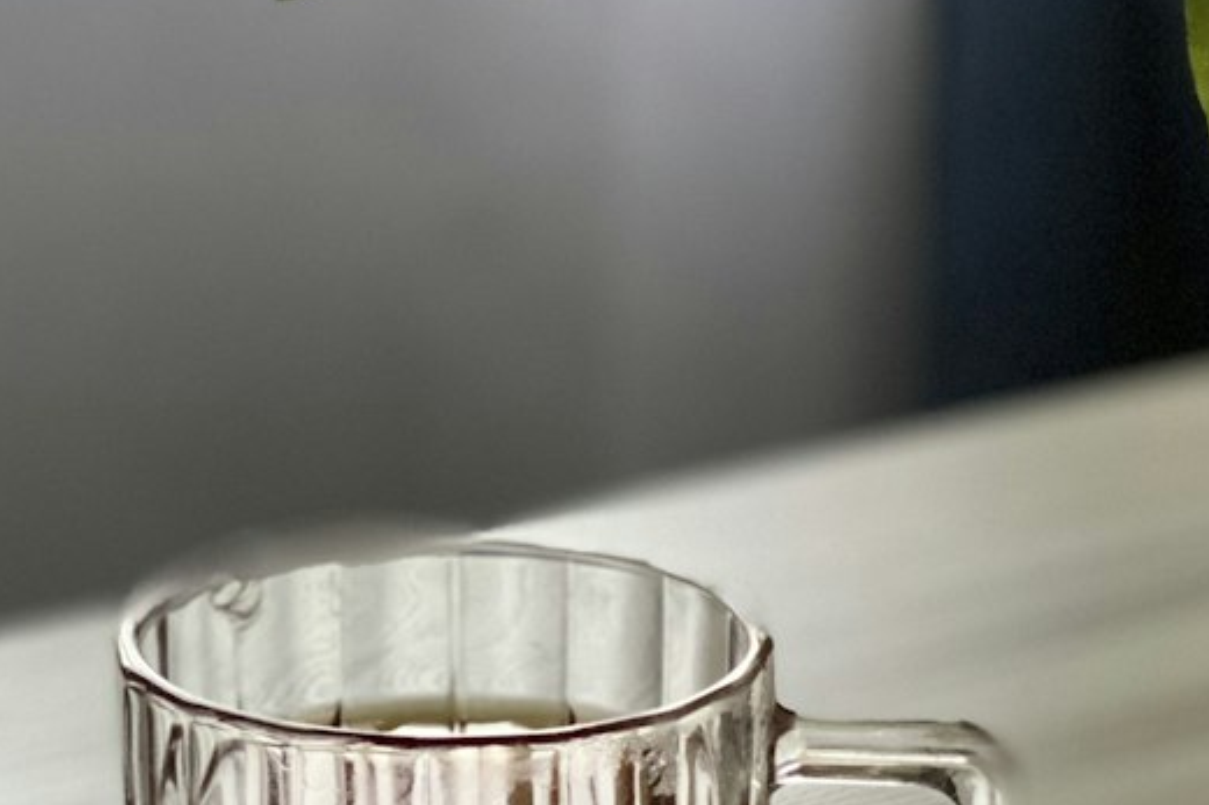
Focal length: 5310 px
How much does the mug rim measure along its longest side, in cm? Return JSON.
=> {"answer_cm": 8.1}
